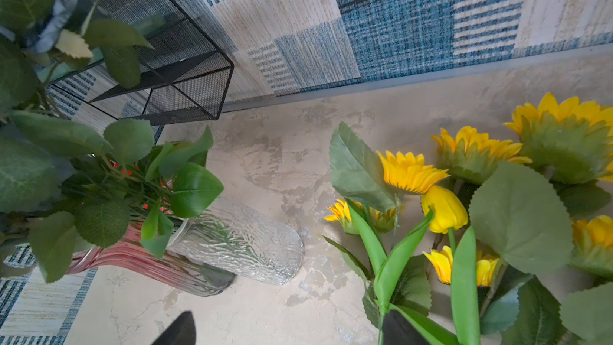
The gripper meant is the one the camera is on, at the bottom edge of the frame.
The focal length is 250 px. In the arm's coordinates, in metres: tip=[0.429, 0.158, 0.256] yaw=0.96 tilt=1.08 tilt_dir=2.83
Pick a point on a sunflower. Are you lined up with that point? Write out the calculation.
Sunflower: at (472, 153)
Where the gripper would land if it went straight down: (395, 342)
Error right in the image ≈ 0.116 m
Error up in the image ≈ 0.154 m
Image right, in the arm's axes = (cos(yaw), sin(yaw)) = (cos(0.96), sin(0.96)) = (0.574, 0.819)
Image up, in the arm's axes = (-sin(yaw), cos(yaw)) = (-0.819, 0.574)
Move = error right × image right + error up × image up = 0.116 × (0.574, 0.819) + 0.154 × (-0.819, 0.574) = (-0.060, 0.183) m
New position = tip + move = (0.429, 0.158) + (-0.060, 0.183) = (0.369, 0.341) m
Distance to move = √((-0.060)² + 0.183²) = 0.193 m
Lined up (within 0.02 m)? 0.193 ≥ 0.02, so no
